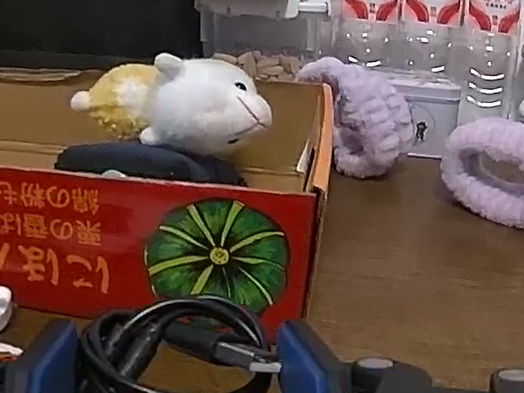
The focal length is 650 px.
How wide does the hand have to open to take the plush toy at pixel x=208, y=106?
4.5 cm
the depth at the plush toy at pixel x=208, y=106?
31.8 cm
